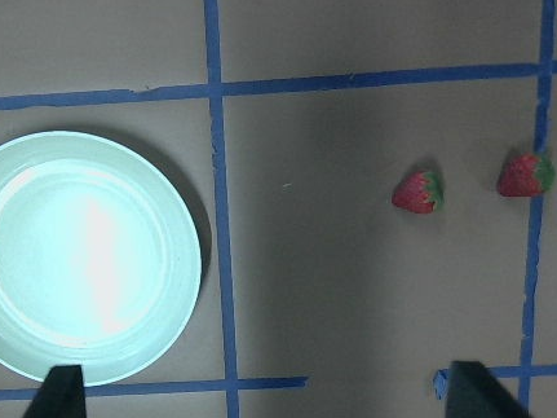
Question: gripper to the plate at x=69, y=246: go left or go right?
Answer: Left, I think.

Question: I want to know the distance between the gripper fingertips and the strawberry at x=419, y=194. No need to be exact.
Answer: It's 30 centimeters.

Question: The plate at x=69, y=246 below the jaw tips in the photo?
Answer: No.

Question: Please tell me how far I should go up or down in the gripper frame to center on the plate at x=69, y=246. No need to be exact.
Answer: Go 4 centimeters down.

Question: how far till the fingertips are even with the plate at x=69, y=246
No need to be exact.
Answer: That'd be 30 centimeters.

